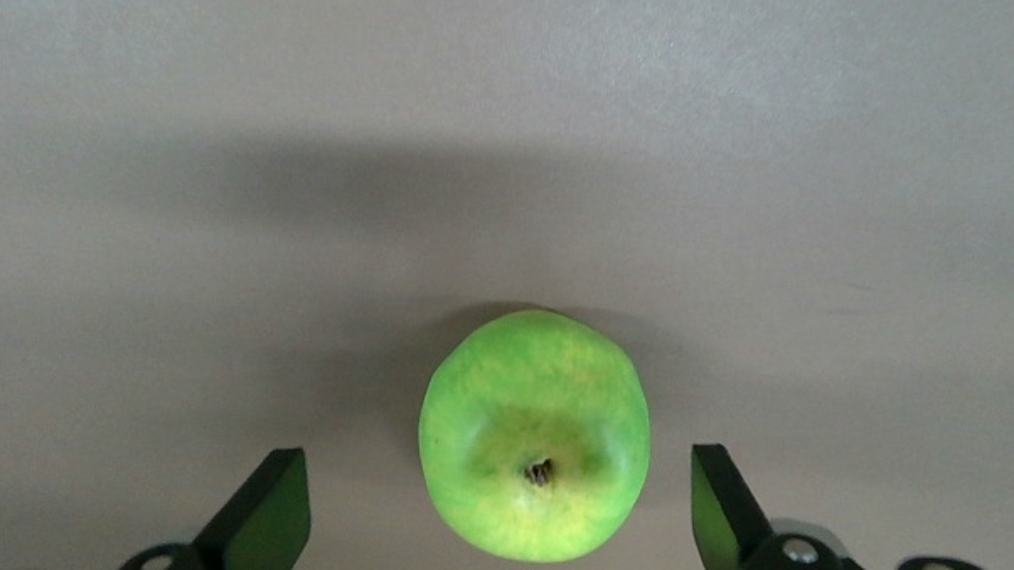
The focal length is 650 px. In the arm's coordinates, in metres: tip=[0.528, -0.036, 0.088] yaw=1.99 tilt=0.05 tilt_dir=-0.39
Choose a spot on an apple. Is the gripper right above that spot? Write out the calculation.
Apple: at (534, 435)
Going straight down, the gripper lands at: (508, 411)
Error right in the image ≈ 0.008 m
Error up in the image ≈ -0.008 m
Image right, in the arm's axes = (cos(yaw), sin(yaw)) = (cos(1.99), sin(1.99)) = (-0.407, 0.913)
Image up, in the arm's axes = (-sin(yaw), cos(yaw)) = (-0.913, -0.407)
Move = error right * image right + error up * image up = 0.008 * (-0.407, 0.913) + (-0.008) * (-0.913, -0.407) = (0.004, 0.011) m
New position = tip + move = (0.528, -0.036) + (0.004, 0.011) = (0.532, -0.025) m
Distance to move = sqrt(0.004^2 + 0.011^2) = 0.012 m
Lined up (within 0.02 m)? 0.012 < 0.02, so yes
